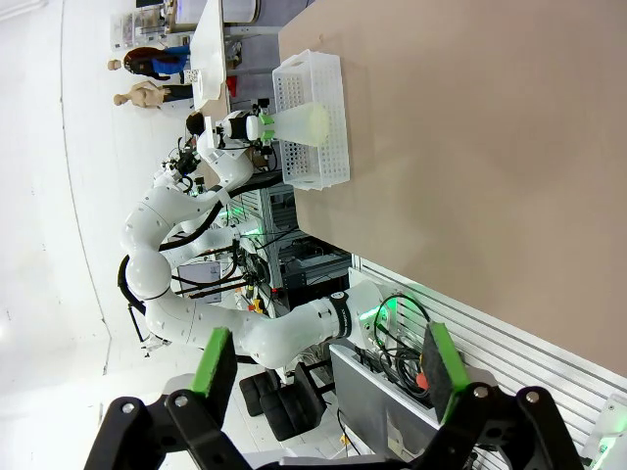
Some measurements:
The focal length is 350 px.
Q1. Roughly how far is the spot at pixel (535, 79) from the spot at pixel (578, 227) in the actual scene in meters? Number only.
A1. 0.18

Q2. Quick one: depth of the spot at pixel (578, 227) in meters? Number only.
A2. 0.32

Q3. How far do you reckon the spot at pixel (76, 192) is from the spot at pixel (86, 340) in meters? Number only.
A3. 1.89

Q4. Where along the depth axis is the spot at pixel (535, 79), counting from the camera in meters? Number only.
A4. 0.33

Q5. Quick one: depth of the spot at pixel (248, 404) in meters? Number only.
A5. 2.96

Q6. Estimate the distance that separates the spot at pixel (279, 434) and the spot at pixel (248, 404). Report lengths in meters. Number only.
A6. 0.66

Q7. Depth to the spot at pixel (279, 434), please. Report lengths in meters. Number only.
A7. 2.39

